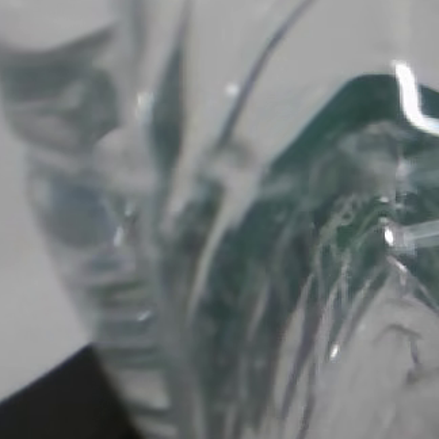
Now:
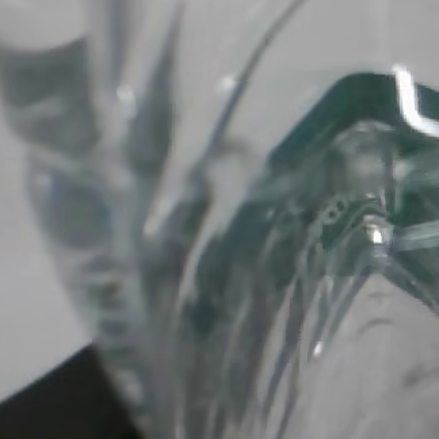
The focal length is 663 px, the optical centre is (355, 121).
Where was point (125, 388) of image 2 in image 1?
on the gripper
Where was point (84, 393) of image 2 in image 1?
on the gripper
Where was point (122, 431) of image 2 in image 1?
on the gripper
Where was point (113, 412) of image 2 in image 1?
on the gripper
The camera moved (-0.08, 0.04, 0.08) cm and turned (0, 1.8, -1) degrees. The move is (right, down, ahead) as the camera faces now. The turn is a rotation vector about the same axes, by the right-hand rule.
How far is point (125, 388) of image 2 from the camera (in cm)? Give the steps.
In image 1: it moves with the camera, so can't triangulate
Estimated depth ~ 7.3 cm
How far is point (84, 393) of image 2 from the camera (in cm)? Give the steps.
In image 1: it moves with the camera, so can't triangulate
Estimated depth ~ 7.2 cm
